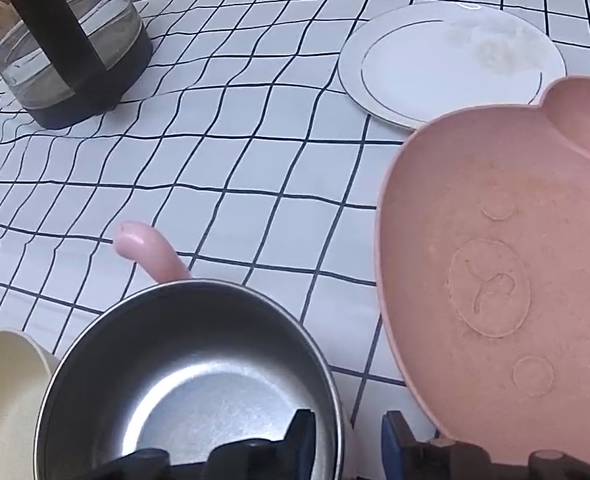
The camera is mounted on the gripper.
What is the distance between the camera and the spot at pixel (514, 139)? I need it in mm. Reply in plain English. Maybe 243 millimeters.
How long would a straight line from the spot at pixel (192, 440) to the spot at pixel (533, 78) be? I need it in mm. Reply in plain English. My estimate is 293 millimeters.
Which is the closer of the two, the spot at pixel (166, 112) or the spot at pixel (533, 78)? Reply in plain English. The spot at pixel (533, 78).
What distance separates the spot at pixel (498, 201) from the camera? I need it in mm. Reply in plain English. The camera is 239 millimeters from the spot at pixel (498, 201).
distance camera the spot at pixel (192, 440)
I need it in mm. Reply in plain English. Estimated at 175 millimeters.
